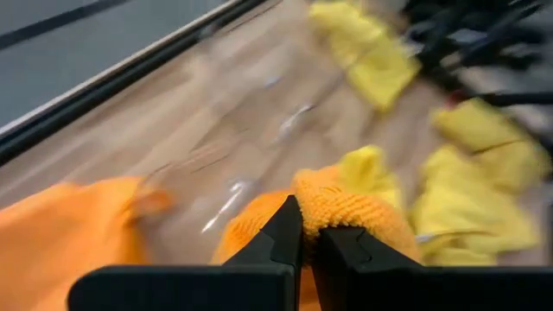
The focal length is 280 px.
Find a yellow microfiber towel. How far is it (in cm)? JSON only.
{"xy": [511, 156], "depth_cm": 52.4}
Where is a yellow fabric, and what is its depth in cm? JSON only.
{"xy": [365, 47], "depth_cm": 57.3}
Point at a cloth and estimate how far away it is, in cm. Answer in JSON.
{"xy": [469, 221], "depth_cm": 42.0}
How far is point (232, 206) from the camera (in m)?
0.367
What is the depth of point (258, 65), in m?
0.496
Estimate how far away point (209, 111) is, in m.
0.422
